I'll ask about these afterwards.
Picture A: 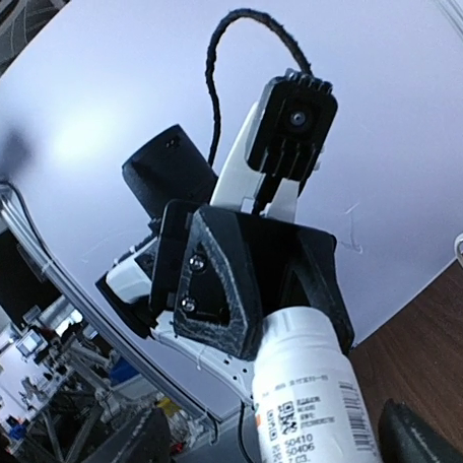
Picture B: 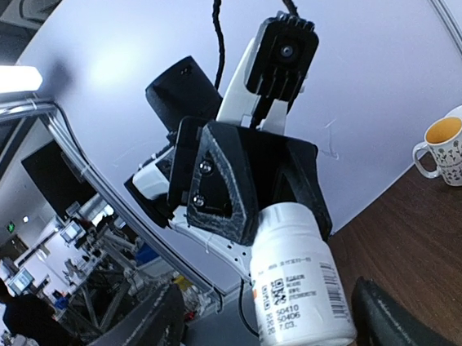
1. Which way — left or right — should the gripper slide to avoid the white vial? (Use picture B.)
left
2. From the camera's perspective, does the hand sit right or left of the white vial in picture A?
left
